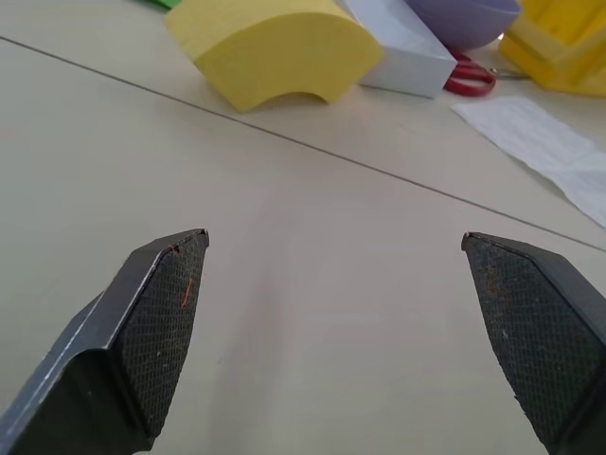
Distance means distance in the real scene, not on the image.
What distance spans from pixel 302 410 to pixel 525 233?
7.17 inches

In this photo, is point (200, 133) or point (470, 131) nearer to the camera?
point (200, 133)

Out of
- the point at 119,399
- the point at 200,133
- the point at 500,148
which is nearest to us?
the point at 119,399

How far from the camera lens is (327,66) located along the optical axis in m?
0.24

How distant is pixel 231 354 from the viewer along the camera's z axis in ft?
0.43

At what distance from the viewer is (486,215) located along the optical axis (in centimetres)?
23.2

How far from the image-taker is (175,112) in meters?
0.23

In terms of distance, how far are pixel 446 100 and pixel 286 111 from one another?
0.17m

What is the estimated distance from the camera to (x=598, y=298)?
0.211ft

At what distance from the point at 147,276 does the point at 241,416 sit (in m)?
0.07

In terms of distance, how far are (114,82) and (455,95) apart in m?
0.29

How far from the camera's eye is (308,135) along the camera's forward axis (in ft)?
0.79

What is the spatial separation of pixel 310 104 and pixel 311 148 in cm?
5.1

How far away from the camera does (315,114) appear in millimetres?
259

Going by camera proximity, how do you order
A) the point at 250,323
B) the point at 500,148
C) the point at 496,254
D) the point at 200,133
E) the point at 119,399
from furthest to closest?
1. the point at 500,148
2. the point at 200,133
3. the point at 250,323
4. the point at 496,254
5. the point at 119,399

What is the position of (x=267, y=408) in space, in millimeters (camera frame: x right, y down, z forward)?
(-10, 59, 120)

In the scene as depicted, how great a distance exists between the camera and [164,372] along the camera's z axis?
0.235ft

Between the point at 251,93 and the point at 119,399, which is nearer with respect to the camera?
the point at 119,399

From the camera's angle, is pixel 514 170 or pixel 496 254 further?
pixel 514 170

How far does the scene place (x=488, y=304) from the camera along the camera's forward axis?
0.09 meters

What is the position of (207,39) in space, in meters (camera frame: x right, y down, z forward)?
(-0.049, -0.101, 0.200)

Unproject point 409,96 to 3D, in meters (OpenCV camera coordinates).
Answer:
(0.098, -0.115, 0.326)

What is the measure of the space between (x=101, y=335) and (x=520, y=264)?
8.0cm
